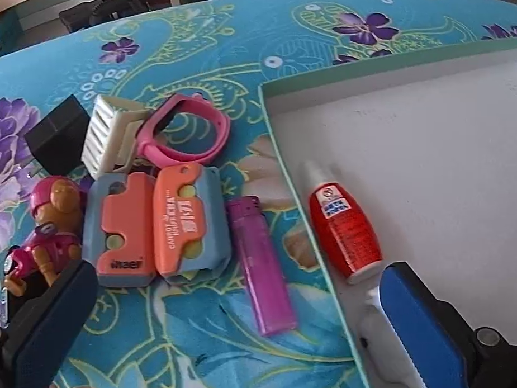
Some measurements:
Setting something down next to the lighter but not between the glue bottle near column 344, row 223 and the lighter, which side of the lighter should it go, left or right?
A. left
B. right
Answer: A.
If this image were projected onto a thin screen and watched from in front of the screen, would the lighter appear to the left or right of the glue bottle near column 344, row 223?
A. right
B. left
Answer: B.
